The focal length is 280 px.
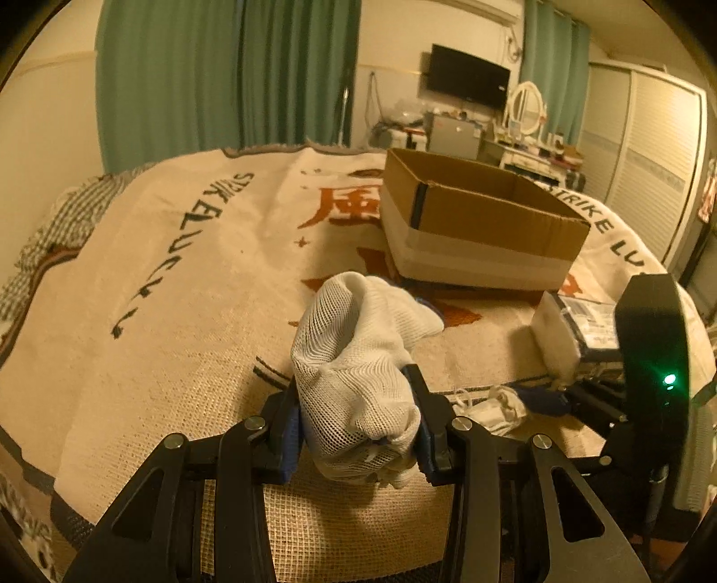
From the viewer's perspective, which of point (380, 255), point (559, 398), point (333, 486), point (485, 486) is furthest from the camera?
point (380, 255)

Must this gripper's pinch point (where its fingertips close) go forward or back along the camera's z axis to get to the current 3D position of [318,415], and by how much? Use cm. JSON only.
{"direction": "back", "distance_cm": 4.7}

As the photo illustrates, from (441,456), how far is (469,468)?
0.011m

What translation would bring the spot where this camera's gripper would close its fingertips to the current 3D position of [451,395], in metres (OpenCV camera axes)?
(0.072, 0.035, 0.060)

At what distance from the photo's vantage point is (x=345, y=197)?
41.5 cm

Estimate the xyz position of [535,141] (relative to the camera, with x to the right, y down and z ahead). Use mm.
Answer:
(1558, -1385, 1721)

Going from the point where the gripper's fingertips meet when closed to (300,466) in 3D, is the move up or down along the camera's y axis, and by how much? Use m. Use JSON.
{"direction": "down", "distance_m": 0.051}

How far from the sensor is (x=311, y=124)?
1.841 metres

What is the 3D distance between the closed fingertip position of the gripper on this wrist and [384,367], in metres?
0.041

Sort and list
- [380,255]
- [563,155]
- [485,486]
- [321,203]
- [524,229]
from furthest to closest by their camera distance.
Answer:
[563,155] > [321,203] > [380,255] > [524,229] > [485,486]

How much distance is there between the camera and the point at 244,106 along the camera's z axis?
1.601 metres

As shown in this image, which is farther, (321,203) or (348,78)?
(348,78)

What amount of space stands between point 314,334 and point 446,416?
5.5 cm

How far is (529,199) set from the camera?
322 millimetres

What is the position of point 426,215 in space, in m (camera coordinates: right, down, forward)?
(0.055, -0.067, 0.203)

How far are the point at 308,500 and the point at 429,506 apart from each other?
0.230 ft

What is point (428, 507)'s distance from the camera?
12.3 centimetres

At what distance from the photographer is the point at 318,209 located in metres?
0.385

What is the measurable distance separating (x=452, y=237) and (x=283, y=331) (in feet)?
0.500

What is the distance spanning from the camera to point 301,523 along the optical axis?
10.2 cm

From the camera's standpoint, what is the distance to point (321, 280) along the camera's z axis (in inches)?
10.99

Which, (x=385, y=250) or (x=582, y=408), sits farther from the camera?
(x=385, y=250)

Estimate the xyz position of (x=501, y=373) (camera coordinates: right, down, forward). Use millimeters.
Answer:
(121, 60, 201)

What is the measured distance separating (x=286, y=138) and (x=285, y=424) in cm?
232.4

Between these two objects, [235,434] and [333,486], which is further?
[333,486]

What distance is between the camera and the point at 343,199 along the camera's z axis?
409 mm

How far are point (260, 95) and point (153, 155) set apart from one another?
4.099 feet
